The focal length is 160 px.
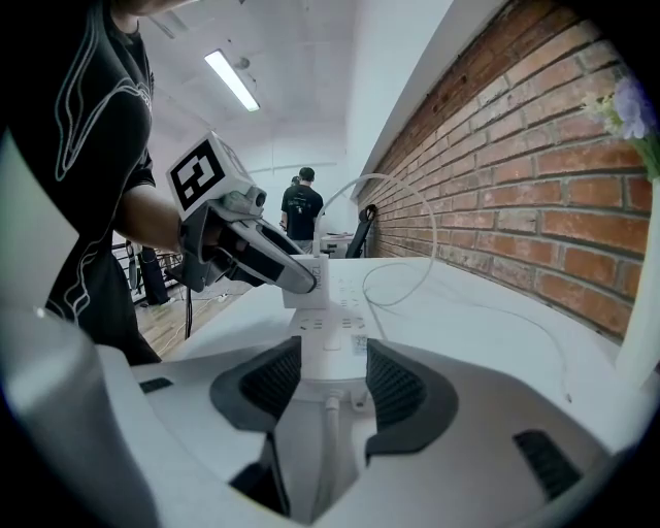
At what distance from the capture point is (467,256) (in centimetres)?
39.2

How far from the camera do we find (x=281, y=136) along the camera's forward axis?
8.246 ft

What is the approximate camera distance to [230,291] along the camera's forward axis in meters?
2.275

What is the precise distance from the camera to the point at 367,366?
0.092m

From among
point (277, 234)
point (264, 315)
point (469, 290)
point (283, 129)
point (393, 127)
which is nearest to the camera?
point (277, 234)

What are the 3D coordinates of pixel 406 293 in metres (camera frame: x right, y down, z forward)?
(0.153, 0.062, 0.293)

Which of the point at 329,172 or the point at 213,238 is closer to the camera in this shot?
the point at 213,238

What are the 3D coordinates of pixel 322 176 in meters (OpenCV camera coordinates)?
(-0.172, -1.623, 2.704)

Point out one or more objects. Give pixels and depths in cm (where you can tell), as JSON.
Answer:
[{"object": "person", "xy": [302, 206]}, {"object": "charger", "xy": [319, 296], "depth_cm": 16.5}, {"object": "strip", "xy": [330, 330], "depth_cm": 12.9}]

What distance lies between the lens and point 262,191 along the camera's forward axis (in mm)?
175

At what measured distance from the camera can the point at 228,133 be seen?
7.802 feet

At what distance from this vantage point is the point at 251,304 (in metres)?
0.265

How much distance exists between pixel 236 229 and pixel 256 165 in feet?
11.180

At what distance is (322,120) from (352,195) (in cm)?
184.3

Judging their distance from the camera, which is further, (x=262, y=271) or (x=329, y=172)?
(x=329, y=172)

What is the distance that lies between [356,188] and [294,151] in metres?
1.651

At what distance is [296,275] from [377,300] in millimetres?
179

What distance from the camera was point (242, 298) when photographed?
29.2 cm
